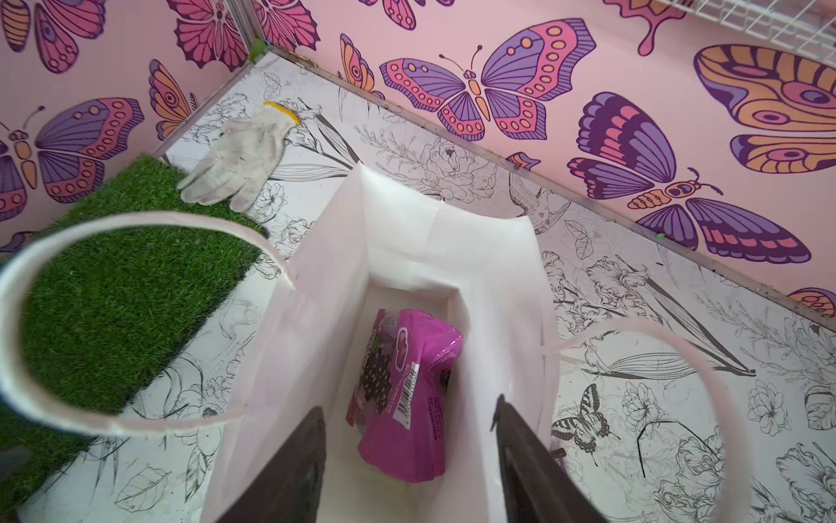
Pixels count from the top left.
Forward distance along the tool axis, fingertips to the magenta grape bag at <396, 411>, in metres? Roughly 0.108 m ahead of the tips.
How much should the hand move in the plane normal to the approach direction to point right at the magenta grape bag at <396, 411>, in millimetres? You'd move 14 mm left and 136 mm down.
